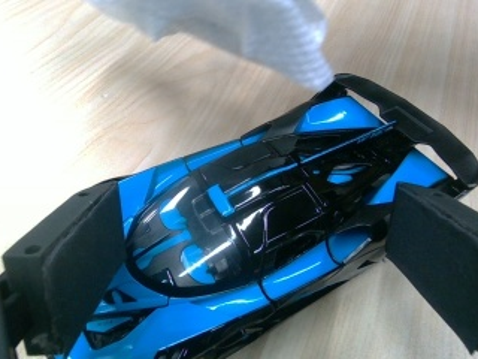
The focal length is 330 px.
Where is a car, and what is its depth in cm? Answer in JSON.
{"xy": [256, 219], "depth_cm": 9.5}
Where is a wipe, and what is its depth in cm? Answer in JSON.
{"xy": [229, 26], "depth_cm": 11.8}
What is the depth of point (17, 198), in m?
0.139
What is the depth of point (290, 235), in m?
0.095
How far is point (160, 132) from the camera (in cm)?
16.4
